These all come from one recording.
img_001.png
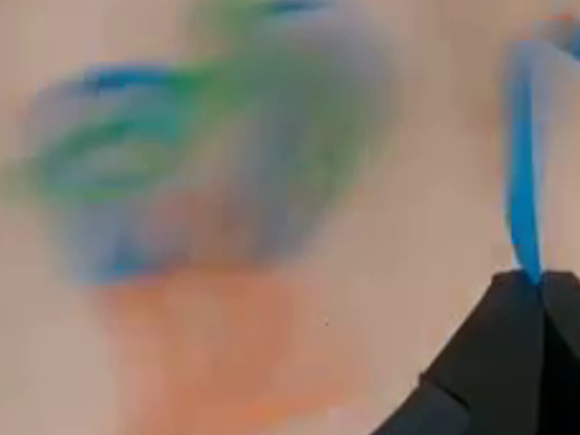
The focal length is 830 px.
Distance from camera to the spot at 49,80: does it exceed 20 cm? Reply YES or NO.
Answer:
YES.
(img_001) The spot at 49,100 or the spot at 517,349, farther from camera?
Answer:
spot at 49,100
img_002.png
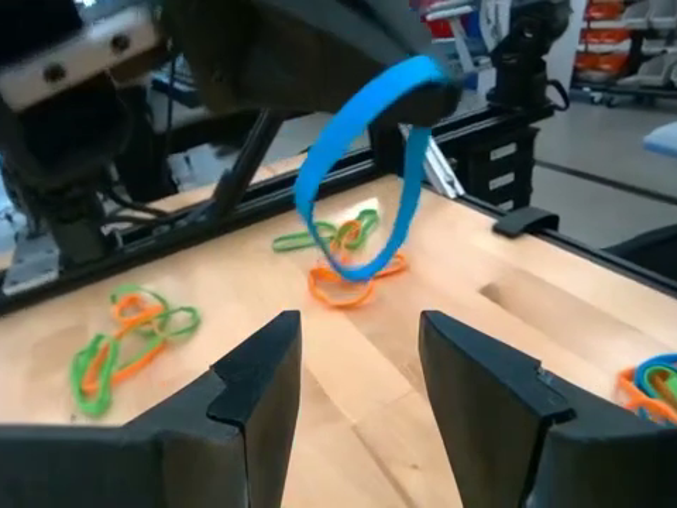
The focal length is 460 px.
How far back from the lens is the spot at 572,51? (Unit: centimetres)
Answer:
321
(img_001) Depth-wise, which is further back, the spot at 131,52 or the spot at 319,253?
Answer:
spot at 131,52
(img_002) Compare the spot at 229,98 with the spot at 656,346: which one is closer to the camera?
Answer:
spot at 229,98
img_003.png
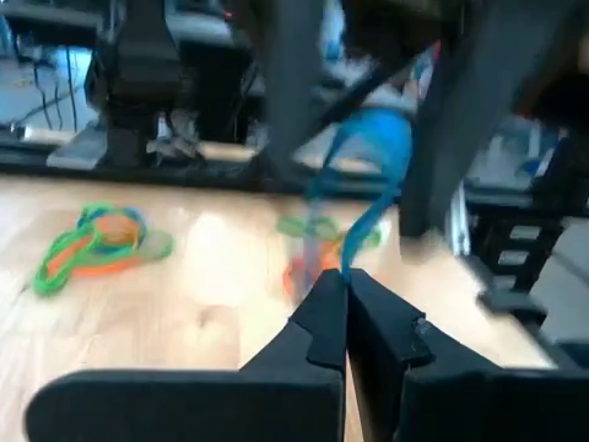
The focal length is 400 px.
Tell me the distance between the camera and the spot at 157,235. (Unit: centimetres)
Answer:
37
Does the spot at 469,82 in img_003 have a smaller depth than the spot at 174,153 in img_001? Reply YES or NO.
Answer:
YES.
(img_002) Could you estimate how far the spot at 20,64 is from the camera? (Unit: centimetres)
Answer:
12
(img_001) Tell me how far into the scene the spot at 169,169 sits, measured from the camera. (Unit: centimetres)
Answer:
25
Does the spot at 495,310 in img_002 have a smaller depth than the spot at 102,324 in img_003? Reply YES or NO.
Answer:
NO.
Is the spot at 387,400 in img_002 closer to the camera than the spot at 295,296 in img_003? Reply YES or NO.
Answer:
YES.
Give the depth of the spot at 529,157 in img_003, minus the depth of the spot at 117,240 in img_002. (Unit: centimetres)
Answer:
222
